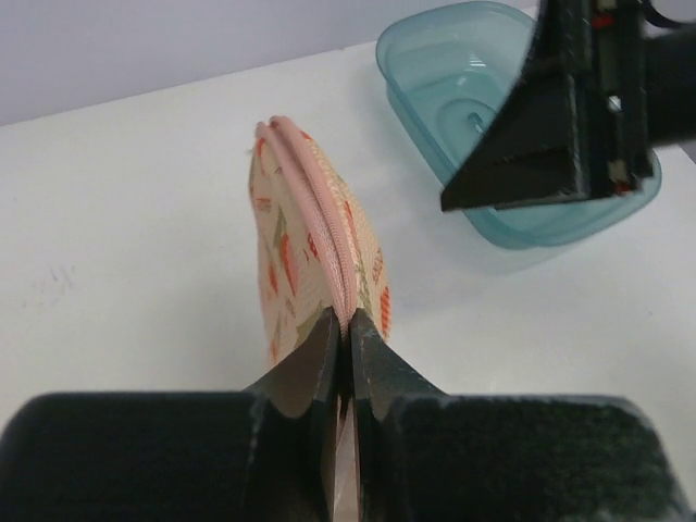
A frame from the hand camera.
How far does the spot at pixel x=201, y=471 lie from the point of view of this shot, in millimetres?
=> 30 millimetres
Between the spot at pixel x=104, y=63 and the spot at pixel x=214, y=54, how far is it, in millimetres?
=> 131 millimetres
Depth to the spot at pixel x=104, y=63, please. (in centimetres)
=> 50.3 centimetres
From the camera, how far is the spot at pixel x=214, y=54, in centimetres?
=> 55.5 centimetres
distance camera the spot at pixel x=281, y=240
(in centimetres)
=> 17.2 centimetres
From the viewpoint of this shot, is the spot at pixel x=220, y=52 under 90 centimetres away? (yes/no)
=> Yes
